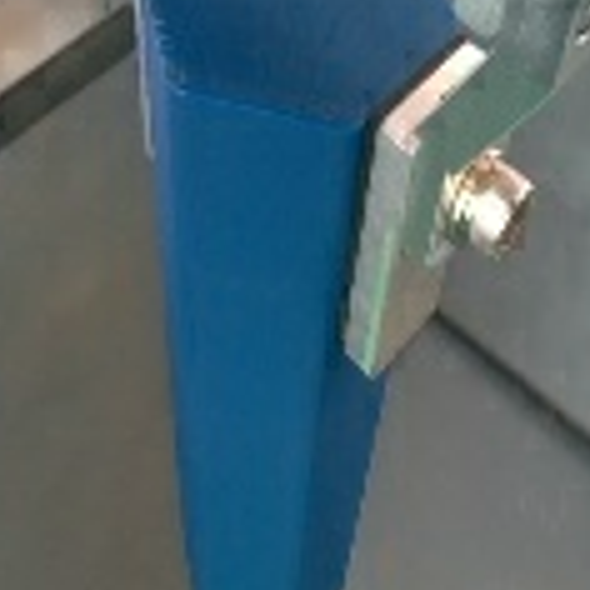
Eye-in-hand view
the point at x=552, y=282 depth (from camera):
0.518 meters
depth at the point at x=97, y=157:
0.409 meters
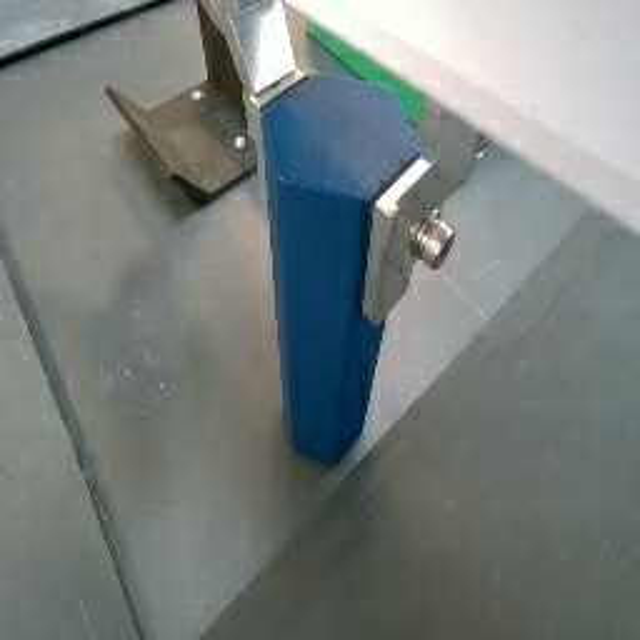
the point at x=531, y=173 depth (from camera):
0.344 meters
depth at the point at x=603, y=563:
0.110 meters
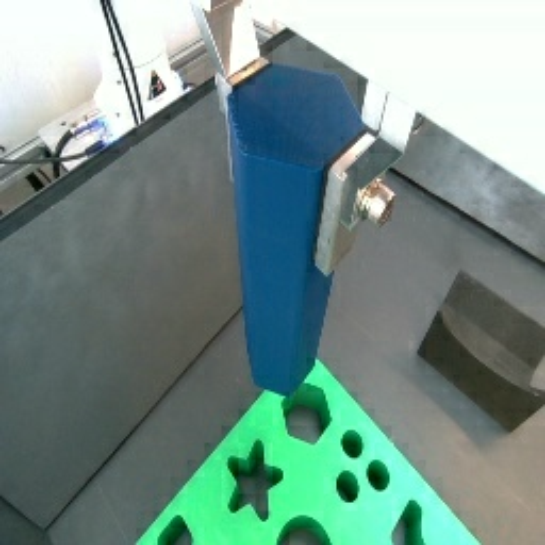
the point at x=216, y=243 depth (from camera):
0.453 meters
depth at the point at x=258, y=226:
0.132 meters
